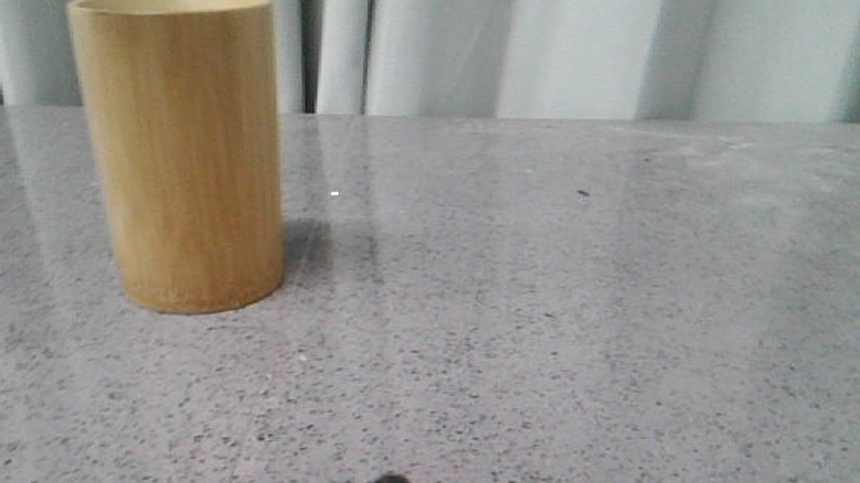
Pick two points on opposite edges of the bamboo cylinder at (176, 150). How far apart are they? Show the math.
Actual span: about 7.8 cm
Endpoints: (93, 155), (277, 146)
Apparent span = sqrt((277 - 93)^2 + (155 - 146)^2) = 184 px
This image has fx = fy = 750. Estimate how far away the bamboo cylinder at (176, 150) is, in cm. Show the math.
Distance from the camera = focal length * actual span / apparent span = 750 * 7.8 / 184 = 31.8 cm
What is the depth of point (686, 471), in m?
0.252
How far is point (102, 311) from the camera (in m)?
0.347
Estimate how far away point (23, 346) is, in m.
0.321
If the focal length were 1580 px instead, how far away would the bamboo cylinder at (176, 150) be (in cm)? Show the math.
Distance from the camera = focal length * actual span / apparent span = 1580 * 7.8 / 184 = 67.0 cm
